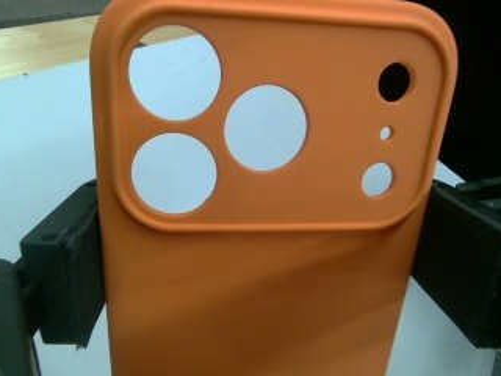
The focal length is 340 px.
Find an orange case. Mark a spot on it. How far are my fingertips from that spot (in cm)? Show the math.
Where the fingertips would meet: at (254, 194), depth ≈ 11.2 cm
Orange case: at (257, 281), depth ≈ 8.3 cm
Forward = object depth − fingertip depth = 8.3 − 11.2 = -2.9 cm
Right of the fingertips ≈ -0.2 cm
Down from the fingertips ≈ 2.1 cm
Distance = √(forward² + right² + down²) = √((-2.9)² + (-0.2)² + 2.1²) = 3.6 cm
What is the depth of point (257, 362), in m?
0.090
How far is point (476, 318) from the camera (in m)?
0.073
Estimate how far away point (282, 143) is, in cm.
39.9
